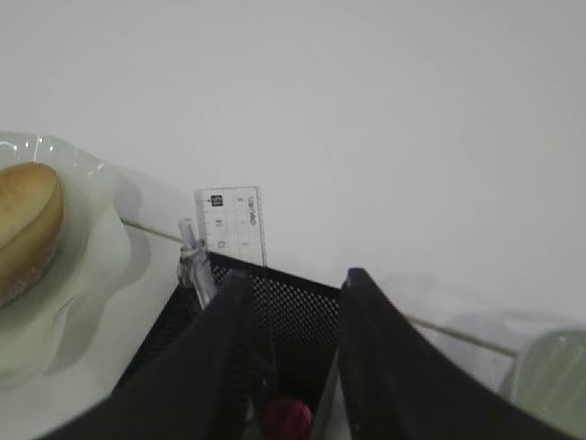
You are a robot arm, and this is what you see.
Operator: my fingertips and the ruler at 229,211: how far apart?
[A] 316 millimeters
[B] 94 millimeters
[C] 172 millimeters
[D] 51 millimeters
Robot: B
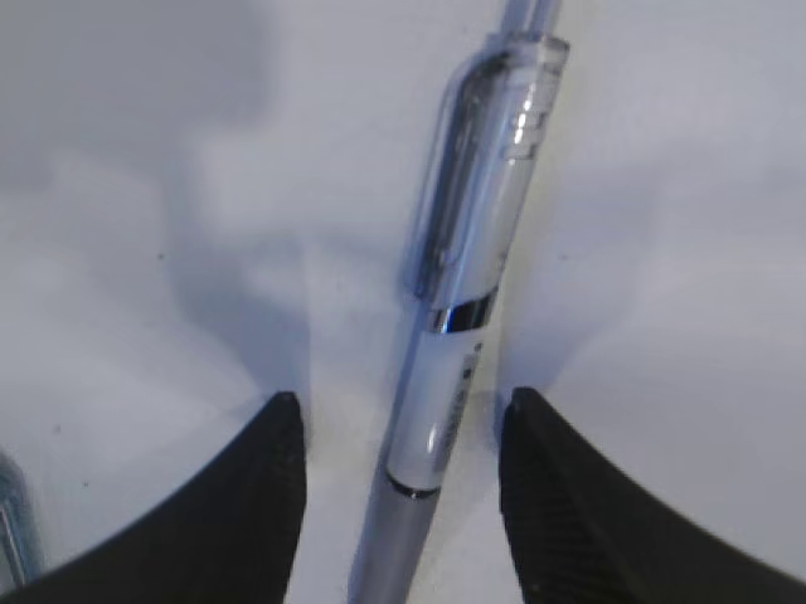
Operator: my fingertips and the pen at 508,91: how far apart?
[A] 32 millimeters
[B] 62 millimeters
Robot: B
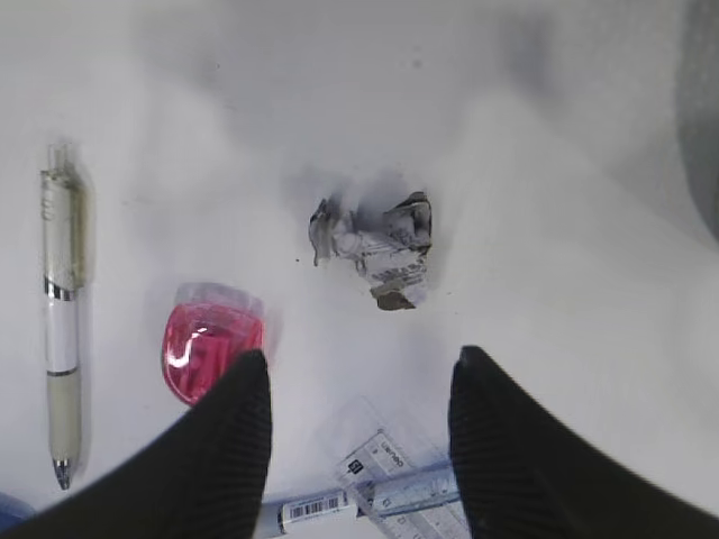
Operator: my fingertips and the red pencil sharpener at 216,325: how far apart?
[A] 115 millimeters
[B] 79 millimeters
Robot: A
